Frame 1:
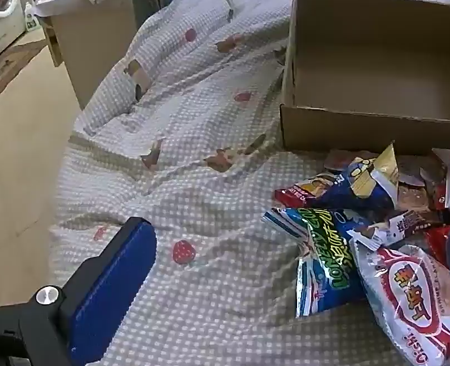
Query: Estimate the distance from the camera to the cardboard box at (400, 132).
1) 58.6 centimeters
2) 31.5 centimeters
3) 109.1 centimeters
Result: 2)
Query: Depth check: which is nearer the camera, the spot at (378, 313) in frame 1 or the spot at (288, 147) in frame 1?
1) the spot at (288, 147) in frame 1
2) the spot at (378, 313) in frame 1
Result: 2)
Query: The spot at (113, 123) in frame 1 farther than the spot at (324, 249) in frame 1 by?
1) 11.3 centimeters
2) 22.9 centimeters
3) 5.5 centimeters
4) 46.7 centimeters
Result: 2)
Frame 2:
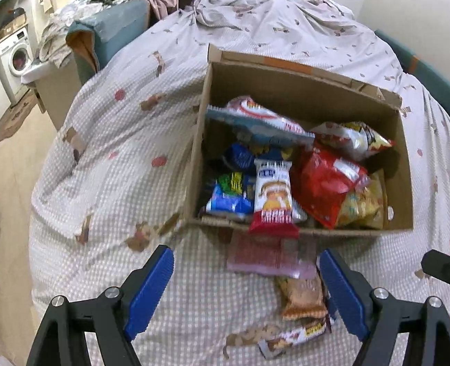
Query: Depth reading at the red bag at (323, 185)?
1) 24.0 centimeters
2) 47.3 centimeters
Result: 1)
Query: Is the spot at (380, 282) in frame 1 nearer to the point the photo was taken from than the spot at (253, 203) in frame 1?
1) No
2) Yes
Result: 2)
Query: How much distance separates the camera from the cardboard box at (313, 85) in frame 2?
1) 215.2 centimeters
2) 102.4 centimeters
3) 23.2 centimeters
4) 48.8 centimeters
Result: 3)
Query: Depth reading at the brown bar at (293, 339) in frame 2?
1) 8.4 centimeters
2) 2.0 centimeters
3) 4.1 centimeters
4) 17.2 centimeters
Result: 4)
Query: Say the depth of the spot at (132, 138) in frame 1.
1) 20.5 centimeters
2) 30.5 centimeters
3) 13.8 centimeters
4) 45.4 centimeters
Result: 4)
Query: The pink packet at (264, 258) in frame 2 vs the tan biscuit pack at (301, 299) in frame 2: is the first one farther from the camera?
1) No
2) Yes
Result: 2)
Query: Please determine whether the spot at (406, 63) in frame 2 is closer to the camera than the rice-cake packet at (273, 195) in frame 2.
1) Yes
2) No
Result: 2)
